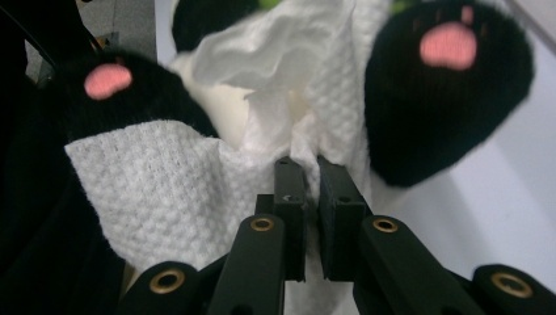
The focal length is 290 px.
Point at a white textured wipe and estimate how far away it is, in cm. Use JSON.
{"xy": [172, 181], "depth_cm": 10.4}
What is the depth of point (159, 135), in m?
0.11
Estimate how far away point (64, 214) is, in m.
0.26
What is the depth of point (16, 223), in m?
0.23
